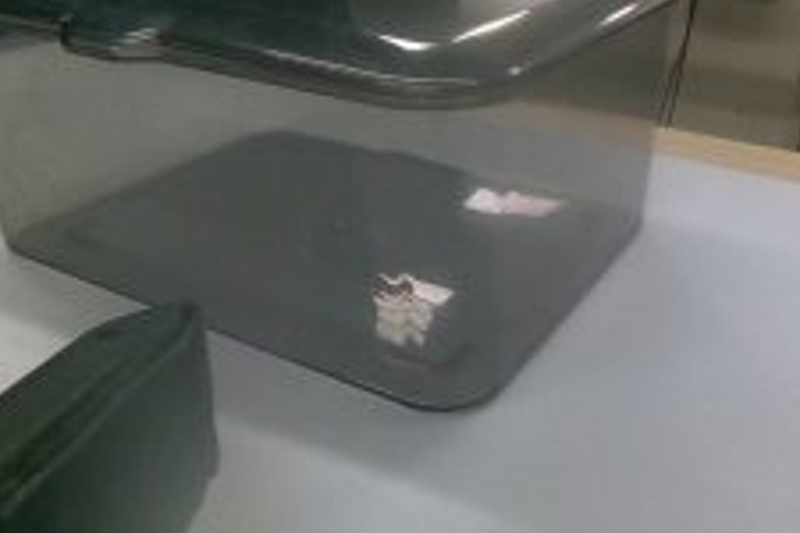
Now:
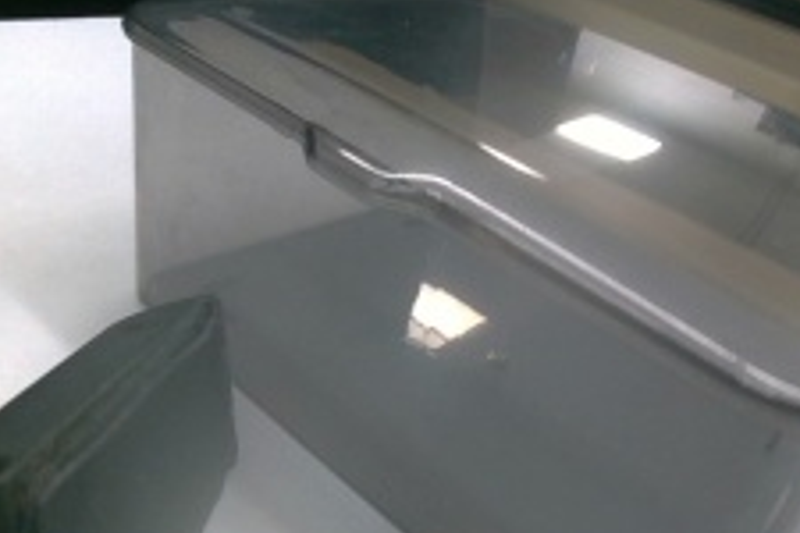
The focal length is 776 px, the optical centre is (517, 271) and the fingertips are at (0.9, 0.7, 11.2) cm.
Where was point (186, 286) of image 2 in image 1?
[55, 233]
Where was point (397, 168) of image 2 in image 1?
[127, 30]
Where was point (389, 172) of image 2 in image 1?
[121, 35]
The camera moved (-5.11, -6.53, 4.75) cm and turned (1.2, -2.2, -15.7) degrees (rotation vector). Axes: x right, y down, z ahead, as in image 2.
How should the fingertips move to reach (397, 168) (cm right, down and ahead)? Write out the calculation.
Match in image 1: (127, 30)
Lens distortion: small
Corrected for the turn = (127, 30) rotated by (-1.2, 2.2, 15.7) degrees = (241, -39)
Disparity in y = -39 − 168 = -207 px
Pixels from centre = -39 − 271 = -310 px
Depth = (focal length × move down − pixels from centre × move ahead) / disparity = (776 × (-6.53) − (-310) × 4.75) / (-207) = (-5067.28 − (-1472.5)) / (-207) = -3594.78 / (-207) = 17.4 cm
Right of the camera = (x − centre x) × depth / focal length = (397 − 517) × 17.4 / 776 = -2.7 cm
Down from the camera = (y − centre y) × depth / focal length = (168 − 271) × 17.4 / 776 = -2.3 cm
From the fingertips = (right, down, depth) − fingertips = (-2.7, -2.3, 17.4) − (0.9, 0.7, 11.2) = (-3.6, -3.0, 6.2) cm
Would the fingertips close on that exact spot? no
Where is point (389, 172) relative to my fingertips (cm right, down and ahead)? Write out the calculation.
Match in image 1: (121, 35)
Lens distortion: small
Corrected for the turn = (121, 35) rotated by (-1.2, 2.2, 15.7) degrees = (234, -35)
Disparity in y = -35 − 172 = -207 px
Pixels from centre = -35 − 271 = -306 px
Depth = (focal length × move down − pixels from centre × move ahead) / disparity = (776 × (-6.53) − (-306) × 4.75) / (-207) = (-5067.28 − (-1453.5)) / (-207) = -3613.78 / (-207) = 17.5 cm
Right of the camera = (x − centre x) × depth / focal length = (389 − 517) × 17.5 / 776 = -2.9 cm
Down from the camera = (y − centre y) × depth / focal length = (172 − 271) × 17.5 / 776 = -2.2 cm
From the fingertips = (right, down, depth) − fingertips = (-2.9, -2.2, 17.5) − (0.9, 0.7, 11.2) = (-3.8, -2.9, 6.3) cm
Would the fingertips close on that exact spot? no
